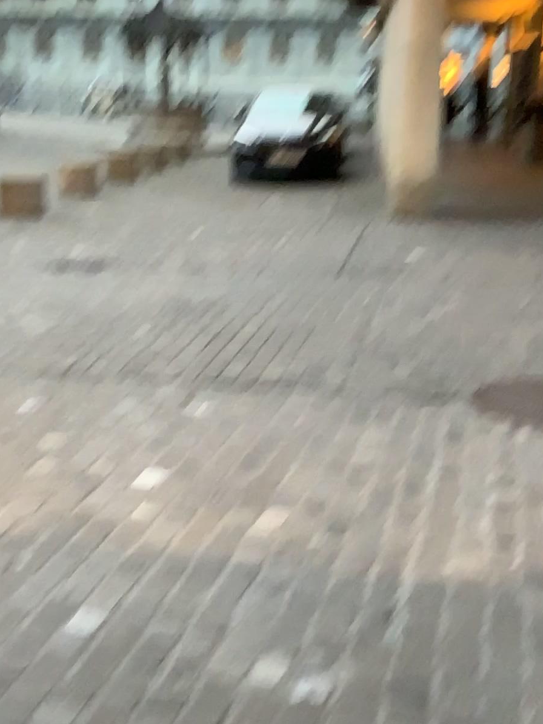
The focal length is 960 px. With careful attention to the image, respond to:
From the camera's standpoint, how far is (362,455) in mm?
3617

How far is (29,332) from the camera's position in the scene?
480cm

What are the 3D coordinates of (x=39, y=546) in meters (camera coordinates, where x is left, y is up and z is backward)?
(0.70, -0.56, -2.92)

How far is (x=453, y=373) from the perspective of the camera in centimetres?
444

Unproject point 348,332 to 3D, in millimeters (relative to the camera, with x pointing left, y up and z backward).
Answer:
(-388, 147, -4843)

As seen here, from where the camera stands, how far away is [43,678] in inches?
87.9

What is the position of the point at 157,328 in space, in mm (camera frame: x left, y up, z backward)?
(572, 170, -4863)

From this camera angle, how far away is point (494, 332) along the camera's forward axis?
16.0 feet

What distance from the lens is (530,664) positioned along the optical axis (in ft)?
7.53

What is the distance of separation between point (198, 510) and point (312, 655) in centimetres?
94

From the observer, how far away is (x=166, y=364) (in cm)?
451

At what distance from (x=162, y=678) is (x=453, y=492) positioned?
4.71 ft

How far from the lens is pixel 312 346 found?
4.69 meters

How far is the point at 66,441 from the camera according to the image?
3733 millimetres
